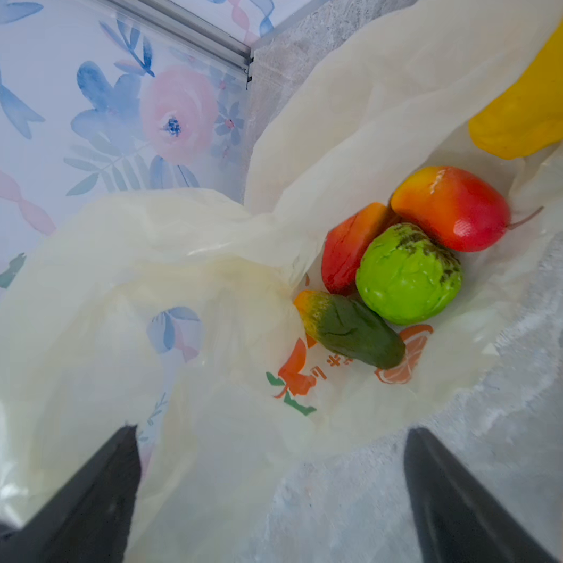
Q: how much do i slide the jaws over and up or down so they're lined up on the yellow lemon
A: 0.154 metres right / 0.068 metres up.
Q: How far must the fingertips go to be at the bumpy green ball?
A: Approx. 0.177 metres.
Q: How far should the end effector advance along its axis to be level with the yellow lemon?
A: Approx. 0.149 metres.
